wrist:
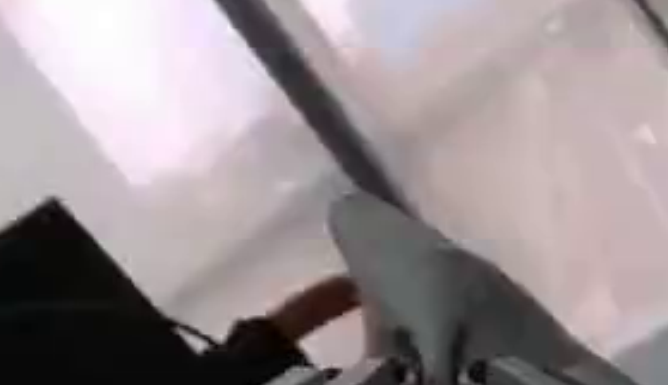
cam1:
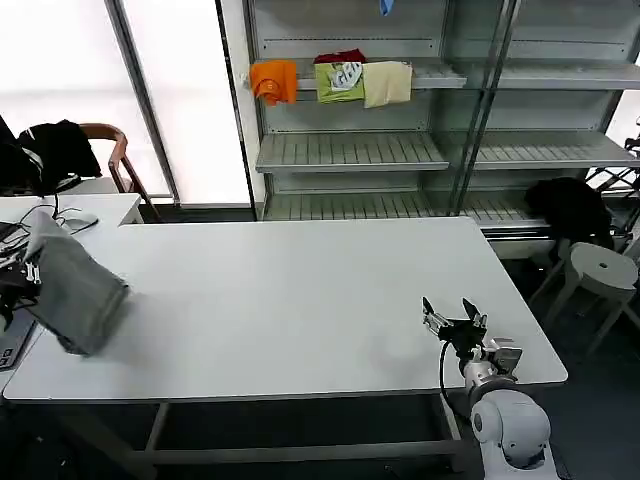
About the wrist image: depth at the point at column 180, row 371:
91 centimeters
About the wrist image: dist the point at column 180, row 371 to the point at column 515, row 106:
105 centimeters
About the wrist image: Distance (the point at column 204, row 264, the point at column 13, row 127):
59 centimeters
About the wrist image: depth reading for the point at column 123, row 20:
188 centimeters
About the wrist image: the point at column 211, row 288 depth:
204 centimeters
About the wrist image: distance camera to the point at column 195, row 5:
183 centimeters
